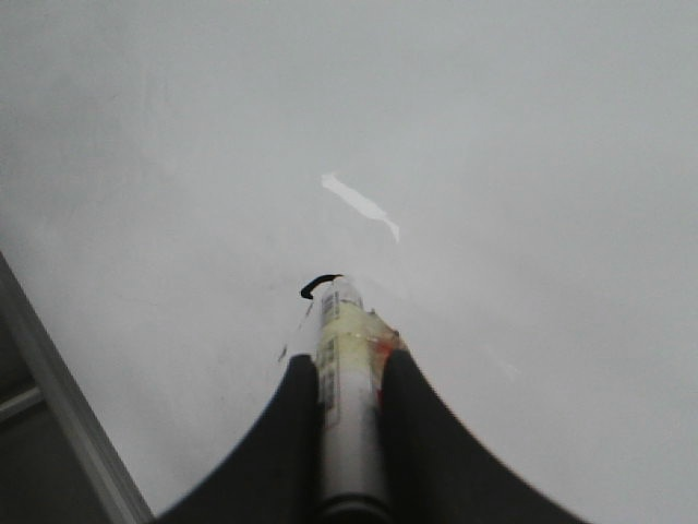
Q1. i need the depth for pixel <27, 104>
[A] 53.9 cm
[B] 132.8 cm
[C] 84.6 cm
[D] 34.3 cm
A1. D

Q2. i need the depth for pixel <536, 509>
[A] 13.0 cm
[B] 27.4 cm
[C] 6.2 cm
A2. C

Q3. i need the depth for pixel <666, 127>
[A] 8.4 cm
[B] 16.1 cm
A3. B

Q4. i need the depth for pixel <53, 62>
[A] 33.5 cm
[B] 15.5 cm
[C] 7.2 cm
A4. A

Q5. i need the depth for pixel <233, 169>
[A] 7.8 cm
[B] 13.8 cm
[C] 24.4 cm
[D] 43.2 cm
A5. C

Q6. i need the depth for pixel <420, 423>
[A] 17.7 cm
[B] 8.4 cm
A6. B

